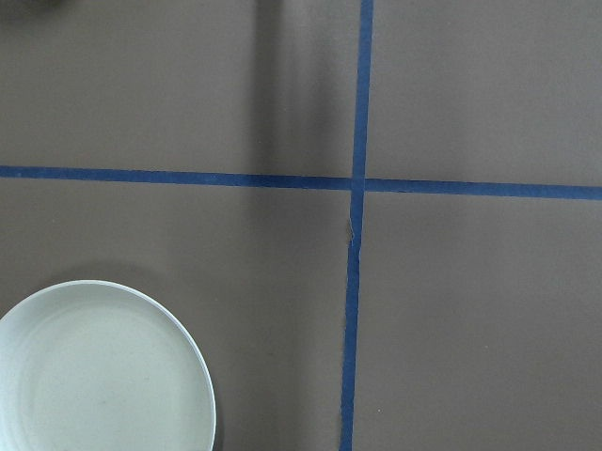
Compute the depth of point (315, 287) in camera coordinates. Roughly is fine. 35 cm
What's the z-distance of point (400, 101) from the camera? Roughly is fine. 35 cm
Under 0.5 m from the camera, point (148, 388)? yes
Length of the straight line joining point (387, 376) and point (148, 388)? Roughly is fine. 19 cm
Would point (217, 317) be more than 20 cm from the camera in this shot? yes
